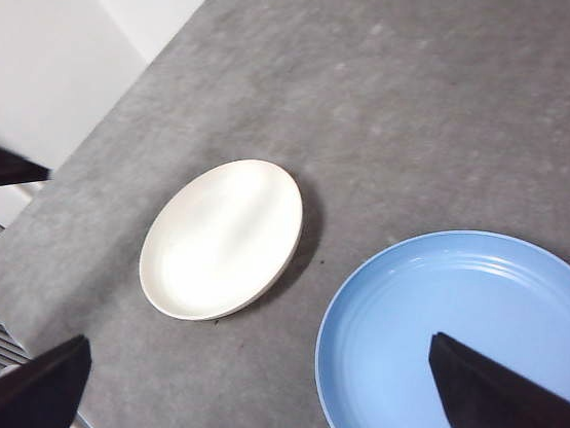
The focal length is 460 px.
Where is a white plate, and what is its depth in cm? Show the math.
Position in the image: (221, 239)
Edge pixels: (152, 303), (293, 178)
Size in the image = √((293 - 152)² + (303 - 178)²) = 188 px
Actual size ≈ 19.5 cm
Distance from the camera = focal length · actual size / size in the image = 460 · 19.5 / 188 = 47.7 cm
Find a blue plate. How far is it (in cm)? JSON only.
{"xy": [478, 311], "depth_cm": 34.9}
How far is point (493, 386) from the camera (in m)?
0.093
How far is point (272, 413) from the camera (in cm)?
38.3
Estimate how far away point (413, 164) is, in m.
0.455
